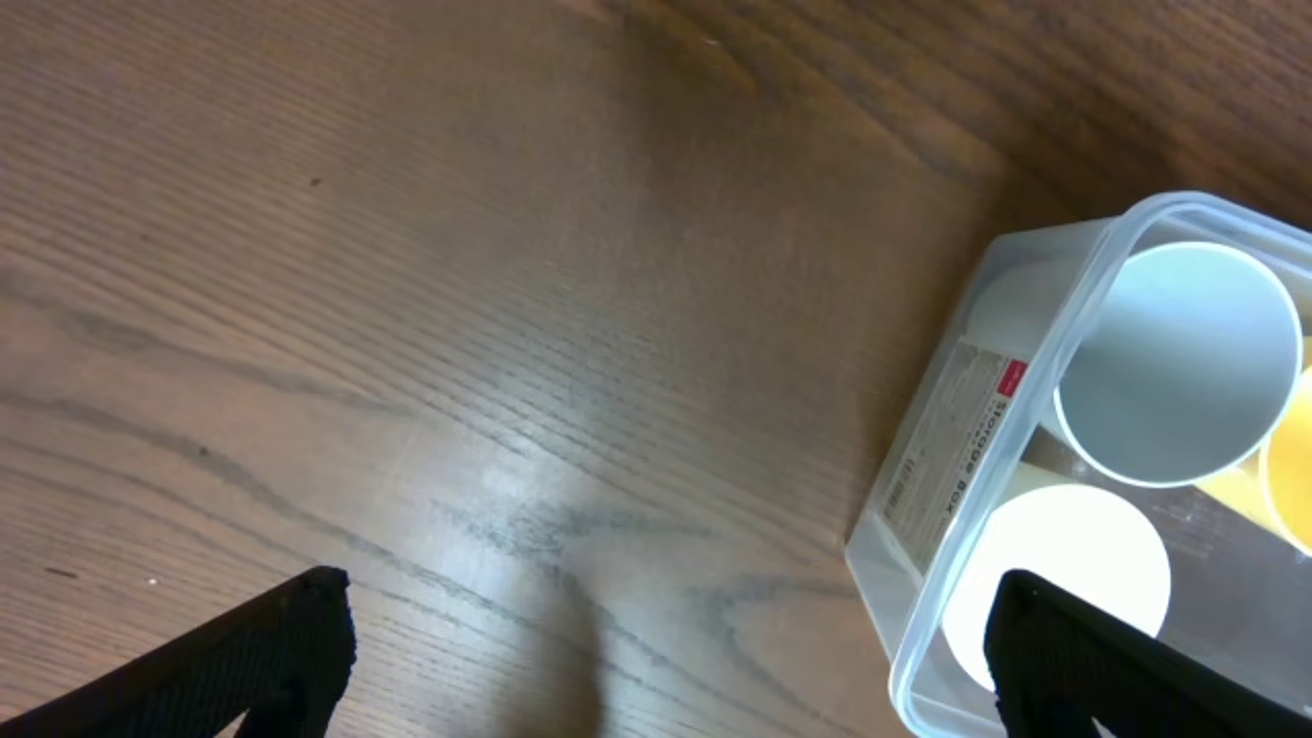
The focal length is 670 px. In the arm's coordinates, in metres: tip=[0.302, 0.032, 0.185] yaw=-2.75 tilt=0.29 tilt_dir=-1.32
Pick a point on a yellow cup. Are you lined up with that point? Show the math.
Yellow cup: pixel (1259, 488)
Going straight down, the gripper lands at: (640, 370)
Error right in the picture ≈ 0.200 m
Error up in the picture ≈ -0.024 m
Picture right, in the arm's axes = (cos(yaw), sin(yaw)) = (cos(-2.75), sin(-2.75)) = (-0.924, -0.382)
Picture up, in the arm's axes = (-sin(yaw), cos(yaw)) = (0.382, -0.924)
Move = error right × picture right + error up × picture up = 0.200 × (-0.924, -0.382) + (-0.024) × (0.382, -0.924) = (-0.194, -0.054) m
New position = tip + move = (0.302, 0.032) + (-0.194, -0.054) = (0.108, -0.022) m
Distance to move = √((-0.194)² + (-0.054)²) = 0.201 m
Lined up (within 0.02 m)? 0.201 ≥ 0.02, so no
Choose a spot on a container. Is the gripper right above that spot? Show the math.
Container: pixel (1237, 626)
Going straight down, the gripper lands at: (640, 370)
Error right in the picture ≈ 0.287 m
Error up in the picture ≈ -0.124 m
Picture right, in the arm's axes = (cos(yaw), sin(yaw)) = (cos(-2.75), sin(-2.75)) = (-0.924, -0.382)
Picture up, in the arm's axes = (-sin(yaw), cos(yaw)) = (0.382, -0.924)
Move = error right × picture right + error up × picture up = 0.287 × (-0.924, -0.382) + (-0.124) × (0.382, -0.924) = (-0.313, 0.005) m
New position = tip + move = (0.302, 0.032) + (-0.313, 0.005) = (-0.011, 0.037) m
Distance to move = √((-0.313)² + 0.005²) = 0.313 m
Lined up (within 0.02 m)? 0.313 ≥ 0.02, so no
